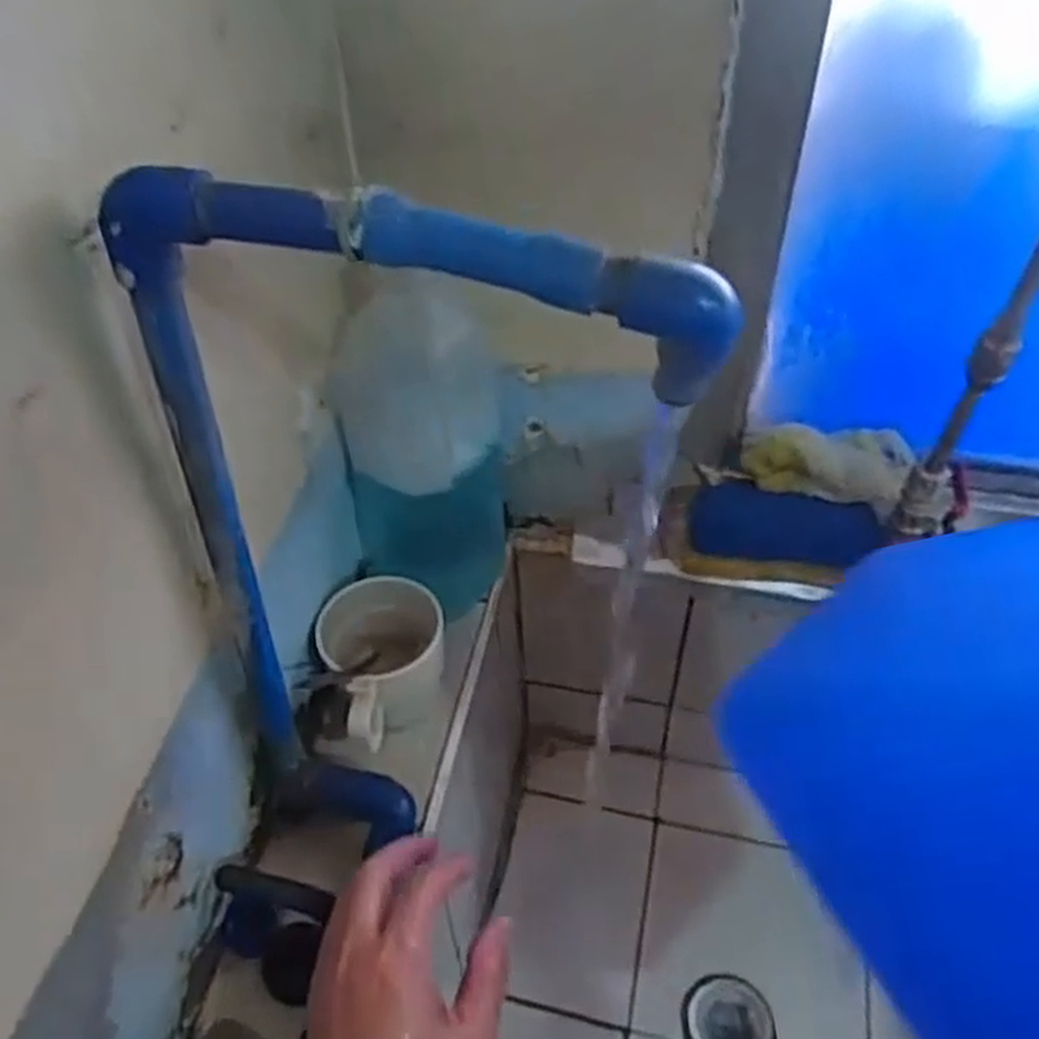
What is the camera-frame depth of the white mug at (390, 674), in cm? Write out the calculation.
Edge pixels: (375, 575), (374, 751)
Real size across the view ≈ 12.5 cm
Size in pixels = √((375 − 374)² + (751 − 575)²) = 176 px
Focal length ≈ 940 px
Depth = focal length × real size / size in pixels = 940 × 12.5 / 176 = 66.8 cm
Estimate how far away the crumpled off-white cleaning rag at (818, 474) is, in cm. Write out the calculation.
Edge pixels: (743, 438), (907, 478)
Real size across the view ≈ 13.8 cm
Size in pixels = √((907 − 743)² + (478 − 438)²) = 169 px
Depth = focal length × real size / size in pixels = 940 × 13.8 / 169 = 76.8 cm
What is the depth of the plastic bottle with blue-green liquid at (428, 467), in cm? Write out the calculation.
Edge pixels: (433, 282), (446, 617)
Real size across the view ≈ 24.9 cm
Size in pixels = √((446 − 433)² + (617 − 282)²) = 335 px
Depth = focal length × real size / size in pixels = 940 × 24.9 / 335 = 69.9 cm
